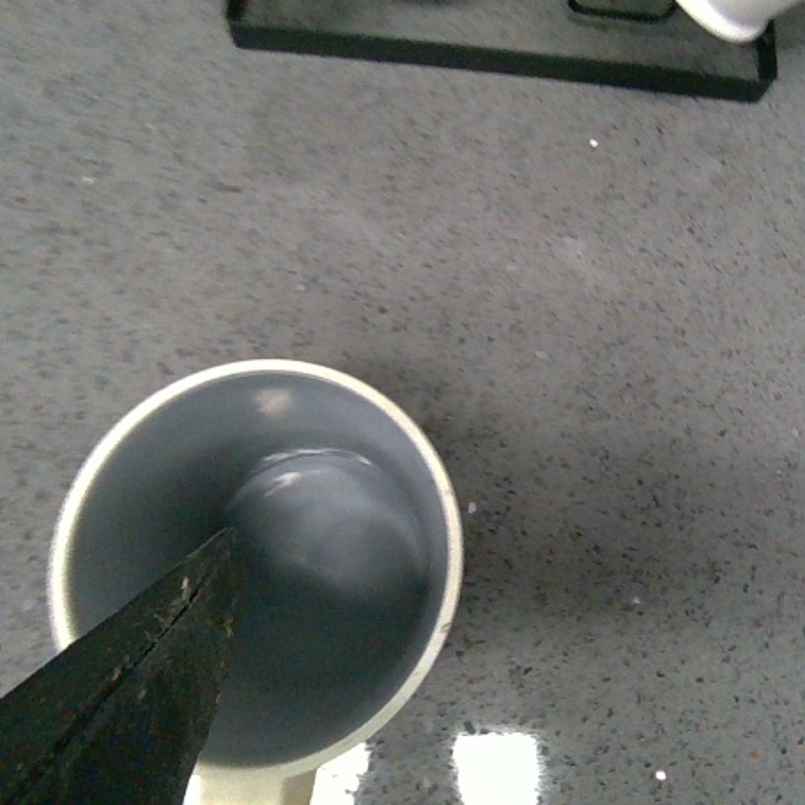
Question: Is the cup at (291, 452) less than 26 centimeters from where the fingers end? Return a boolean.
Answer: True

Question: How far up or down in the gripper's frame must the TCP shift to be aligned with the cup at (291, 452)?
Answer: 6.1 centimeters down

